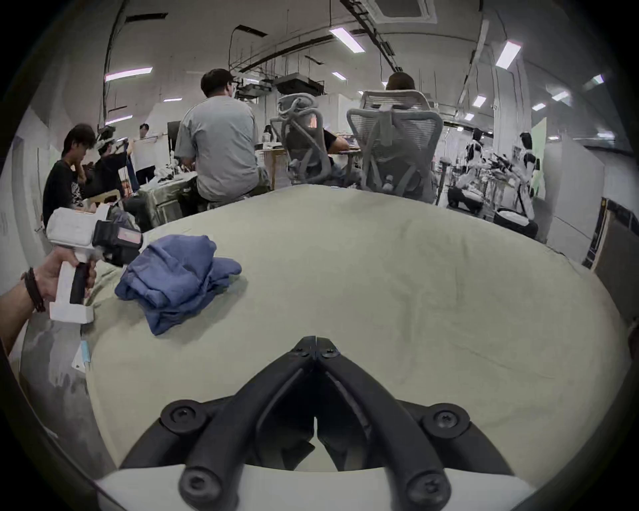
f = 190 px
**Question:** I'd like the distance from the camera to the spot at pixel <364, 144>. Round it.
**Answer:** 93 centimeters

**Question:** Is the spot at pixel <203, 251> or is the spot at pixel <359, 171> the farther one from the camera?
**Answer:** the spot at pixel <359, 171>

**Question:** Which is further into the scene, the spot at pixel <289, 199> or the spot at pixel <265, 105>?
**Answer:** the spot at pixel <265, 105>

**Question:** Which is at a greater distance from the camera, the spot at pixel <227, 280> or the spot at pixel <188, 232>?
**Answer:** the spot at pixel <188, 232>

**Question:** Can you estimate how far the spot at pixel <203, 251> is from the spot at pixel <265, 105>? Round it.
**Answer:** 819 centimeters

